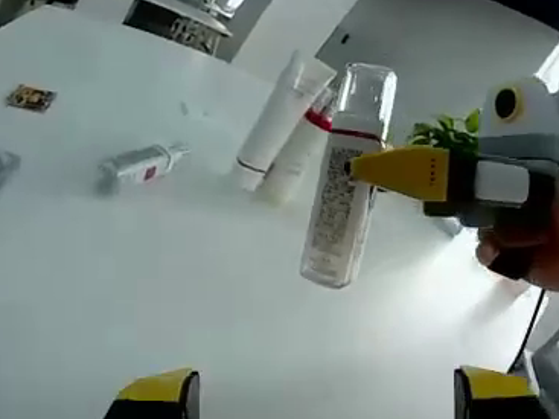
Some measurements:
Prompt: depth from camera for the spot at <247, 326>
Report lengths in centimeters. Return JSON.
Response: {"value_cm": 24.3}

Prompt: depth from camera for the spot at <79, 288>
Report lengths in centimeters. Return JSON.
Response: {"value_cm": 18.6}

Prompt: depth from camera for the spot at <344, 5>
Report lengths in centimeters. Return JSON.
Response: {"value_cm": 245.7}

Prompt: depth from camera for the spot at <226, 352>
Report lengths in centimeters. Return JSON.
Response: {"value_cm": 21.3}

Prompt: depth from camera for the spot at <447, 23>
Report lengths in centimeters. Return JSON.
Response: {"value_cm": 234.3}

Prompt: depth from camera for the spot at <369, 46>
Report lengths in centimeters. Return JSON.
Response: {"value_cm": 294.7}

